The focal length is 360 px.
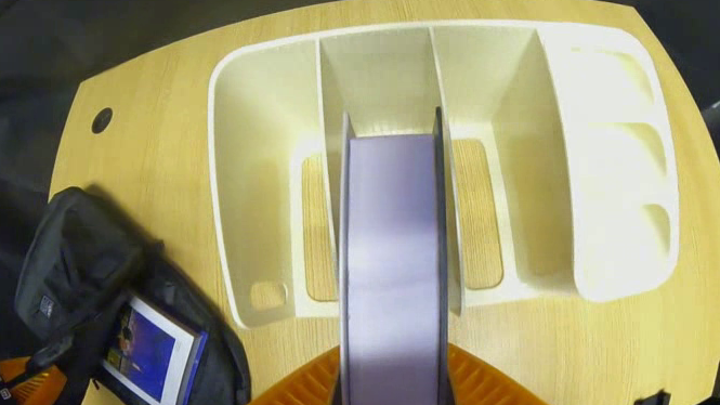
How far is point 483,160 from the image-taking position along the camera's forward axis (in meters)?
0.364

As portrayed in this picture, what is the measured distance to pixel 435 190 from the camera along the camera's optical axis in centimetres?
11.0

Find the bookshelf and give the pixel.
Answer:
(607, 168)

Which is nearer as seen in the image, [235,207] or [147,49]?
[235,207]

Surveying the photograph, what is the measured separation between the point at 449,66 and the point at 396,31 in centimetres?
6.4

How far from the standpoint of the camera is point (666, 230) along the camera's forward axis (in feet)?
0.607

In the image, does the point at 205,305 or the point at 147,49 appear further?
the point at 147,49

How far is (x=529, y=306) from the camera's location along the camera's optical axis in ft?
1.046

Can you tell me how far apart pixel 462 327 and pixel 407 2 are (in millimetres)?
511

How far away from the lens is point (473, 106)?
32.9 cm

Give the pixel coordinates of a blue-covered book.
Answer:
[152, 354]

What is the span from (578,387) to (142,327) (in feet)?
1.708

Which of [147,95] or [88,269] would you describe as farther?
[147,95]

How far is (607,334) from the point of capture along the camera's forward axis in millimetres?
294

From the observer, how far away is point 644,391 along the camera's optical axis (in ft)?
0.850

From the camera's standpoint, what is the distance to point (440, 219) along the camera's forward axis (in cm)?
10.8

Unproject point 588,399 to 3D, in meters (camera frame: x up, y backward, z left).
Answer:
(-0.256, -0.276, -0.258)

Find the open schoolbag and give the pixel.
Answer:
(83, 265)

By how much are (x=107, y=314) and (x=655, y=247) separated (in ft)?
1.912

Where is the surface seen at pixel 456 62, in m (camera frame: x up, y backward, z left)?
(0.129, -0.256, -0.076)
